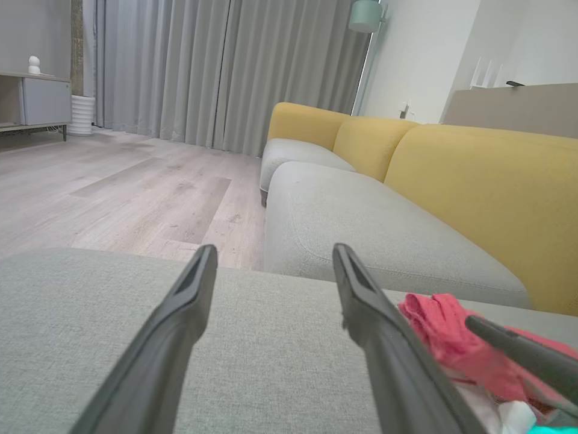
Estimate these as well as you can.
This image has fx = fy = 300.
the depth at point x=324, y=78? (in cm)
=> around 339.5 centimeters
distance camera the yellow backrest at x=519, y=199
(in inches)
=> around 31.2 inches
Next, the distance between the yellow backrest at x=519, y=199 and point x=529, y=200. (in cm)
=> around 3.0 centimeters
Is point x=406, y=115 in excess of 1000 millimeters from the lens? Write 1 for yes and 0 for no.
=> 1
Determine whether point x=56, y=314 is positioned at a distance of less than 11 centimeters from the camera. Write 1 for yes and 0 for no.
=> 0
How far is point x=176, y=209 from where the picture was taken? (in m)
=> around 1.508 meters
